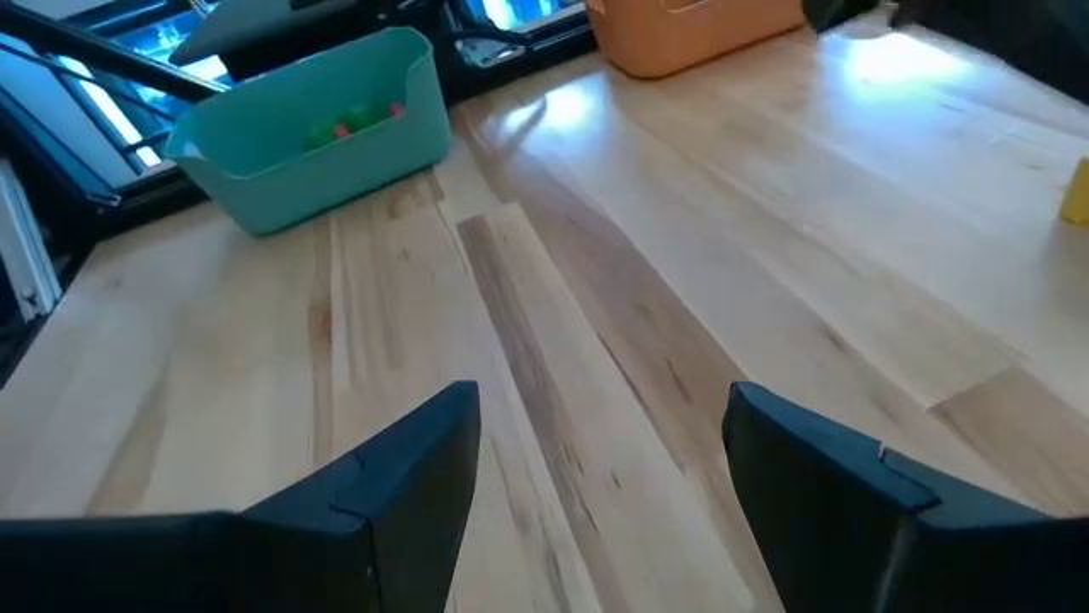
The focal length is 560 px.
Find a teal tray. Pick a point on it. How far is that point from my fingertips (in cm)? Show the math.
Where the fingertips would meet: pixel (609, 402), depth ≈ 10.9 cm
Teal tray: pixel (235, 143), depth ≈ 47.1 cm
Ahead = object depth - fingertip depth = 47.1 - 10.9 = 36.2 cm
Right of the fingertips ≈ -28.4 cm
Down from the fingertips ≈ -15.8 cm
Straight-line distance = √(ahead² + right² + down²) = √(36.2² + (-28.4)² + (-15.8)²) = 48.6 cm
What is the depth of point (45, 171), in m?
0.460
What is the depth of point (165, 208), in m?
0.510
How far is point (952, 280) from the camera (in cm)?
23.4
